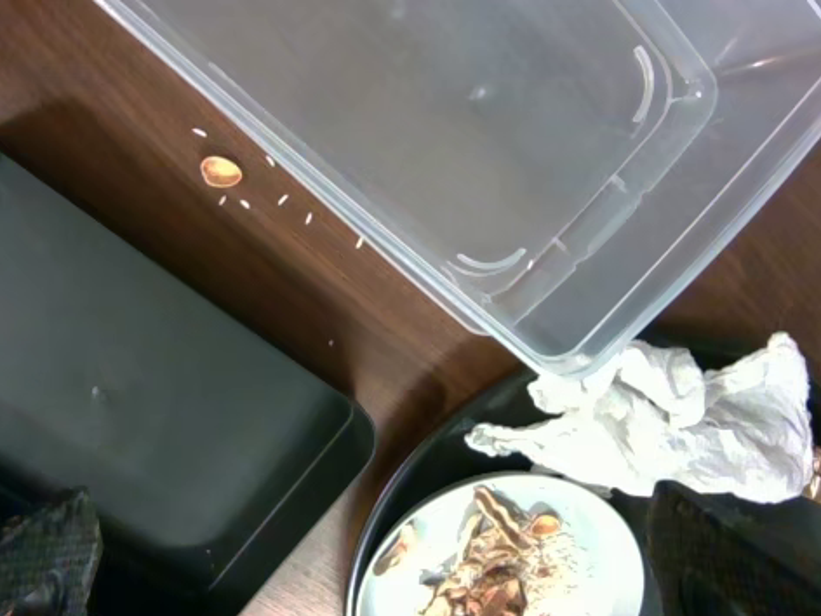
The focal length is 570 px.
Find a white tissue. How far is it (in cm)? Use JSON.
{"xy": [663, 420], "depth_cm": 31.7}
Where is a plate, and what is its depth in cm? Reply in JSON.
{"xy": [606, 590], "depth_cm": 37.4}
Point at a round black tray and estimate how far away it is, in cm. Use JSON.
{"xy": [442, 462], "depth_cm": 34.6}
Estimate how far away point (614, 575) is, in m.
0.37
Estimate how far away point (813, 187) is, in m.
0.33
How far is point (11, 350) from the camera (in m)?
0.31
